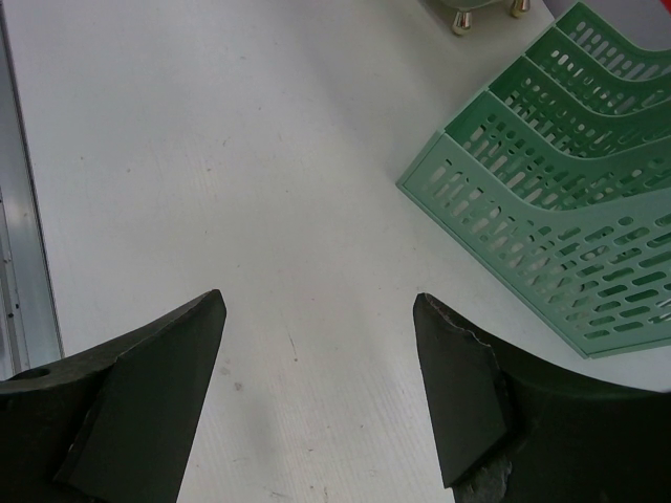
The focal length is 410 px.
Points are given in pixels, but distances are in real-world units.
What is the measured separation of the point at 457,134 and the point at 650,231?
187 mm

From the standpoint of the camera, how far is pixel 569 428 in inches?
2.12

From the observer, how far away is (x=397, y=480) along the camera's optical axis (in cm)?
31.0

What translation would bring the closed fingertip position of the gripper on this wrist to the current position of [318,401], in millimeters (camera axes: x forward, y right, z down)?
(167, -7, 95)

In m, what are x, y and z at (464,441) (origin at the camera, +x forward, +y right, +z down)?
(0.096, 0.030, 0.043)

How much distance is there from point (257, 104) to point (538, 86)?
0.287 metres

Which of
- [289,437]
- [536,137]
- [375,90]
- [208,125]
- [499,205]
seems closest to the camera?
[289,437]

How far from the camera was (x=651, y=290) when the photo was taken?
0.312 m

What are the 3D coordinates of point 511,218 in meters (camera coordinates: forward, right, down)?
(0.337, 0.144, -0.032)

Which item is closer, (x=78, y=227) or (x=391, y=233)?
(x=78, y=227)

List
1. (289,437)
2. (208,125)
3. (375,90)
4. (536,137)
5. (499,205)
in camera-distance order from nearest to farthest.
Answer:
(289,437) < (499,205) < (536,137) < (208,125) < (375,90)

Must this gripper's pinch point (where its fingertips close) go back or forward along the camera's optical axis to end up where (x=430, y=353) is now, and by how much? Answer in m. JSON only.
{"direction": "back", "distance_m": 0.021}

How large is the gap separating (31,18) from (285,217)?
0.302 m

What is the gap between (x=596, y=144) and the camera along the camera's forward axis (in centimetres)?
41.7

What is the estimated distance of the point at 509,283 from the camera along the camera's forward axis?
39.0 centimetres

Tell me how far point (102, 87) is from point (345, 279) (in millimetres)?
282

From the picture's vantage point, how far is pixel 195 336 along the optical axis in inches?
4.76

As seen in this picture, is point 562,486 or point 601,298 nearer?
point 562,486

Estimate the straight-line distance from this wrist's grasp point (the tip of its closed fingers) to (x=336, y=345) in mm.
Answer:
195

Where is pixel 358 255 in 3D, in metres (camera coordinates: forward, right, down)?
(0.375, 0.020, -0.002)

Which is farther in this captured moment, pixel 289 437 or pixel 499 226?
pixel 499 226

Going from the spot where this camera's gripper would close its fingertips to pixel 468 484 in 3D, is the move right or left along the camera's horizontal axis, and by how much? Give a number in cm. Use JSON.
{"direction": "right", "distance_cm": 3.7}

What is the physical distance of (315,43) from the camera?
1.519 feet

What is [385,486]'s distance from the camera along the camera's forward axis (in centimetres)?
30.6

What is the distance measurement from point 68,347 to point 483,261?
0.349 m

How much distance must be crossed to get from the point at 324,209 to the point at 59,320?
0.227m

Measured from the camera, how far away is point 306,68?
445 mm
